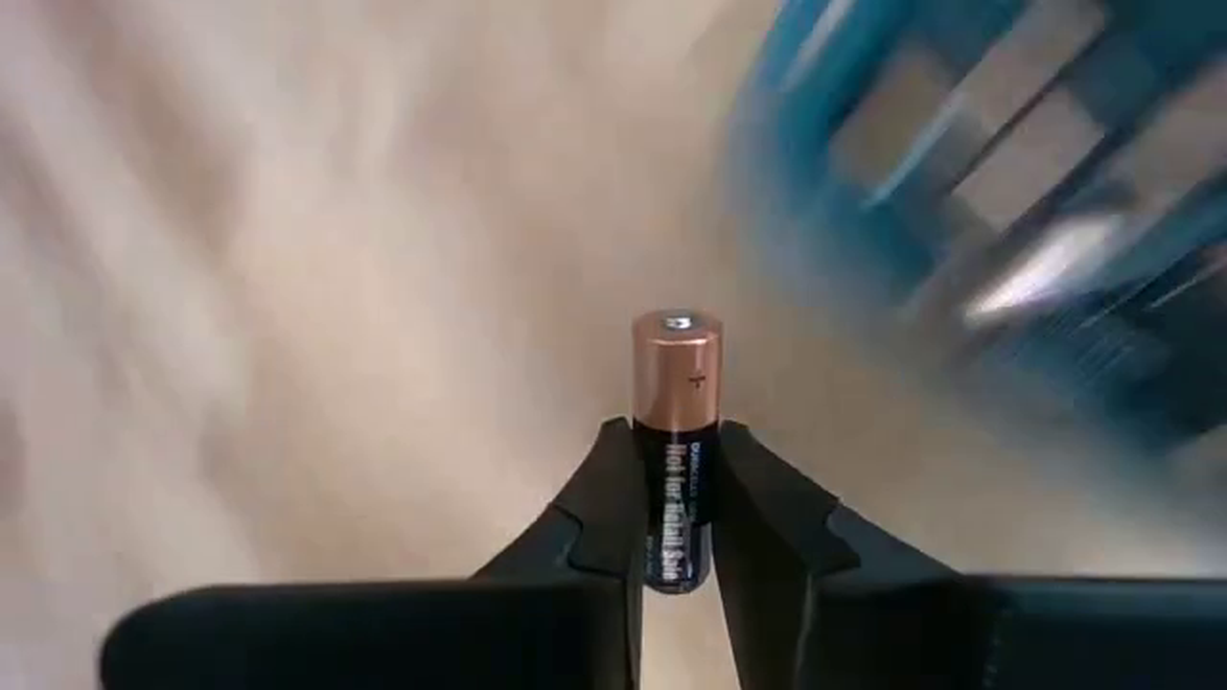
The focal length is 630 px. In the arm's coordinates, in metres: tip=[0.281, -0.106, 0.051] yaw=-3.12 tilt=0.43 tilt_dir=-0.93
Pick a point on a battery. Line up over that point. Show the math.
Battery: pixel (679, 334)
Where the gripper would land: (722, 414)
Gap right in the image ≈ 0.002 m
Gap up in the image ≈ 0.021 m
Image right, in the arm's axes = (cos(yaw), sin(yaw)) = (cos(-3.12), sin(-3.12)) = (-1.000, -0.022)
Image up, in the arm's axes = (-sin(yaw), cos(yaw)) = (0.022, -1.000)
Move = gap right · image right + gap up · image up = 0.002 · (-1.000, -0.022) + 0.021 · (0.022, -1.000) = (-0.002, -0.021) m
New position = tip + move = (0.281, -0.106) + (-0.002, -0.021) = (0.279, -0.127) m
Length of the move = √((-0.002)² + (-0.021)²) = 0.021 m
Lined up already (within 0.02 m)? 0.021 ≥ 0.02, so no
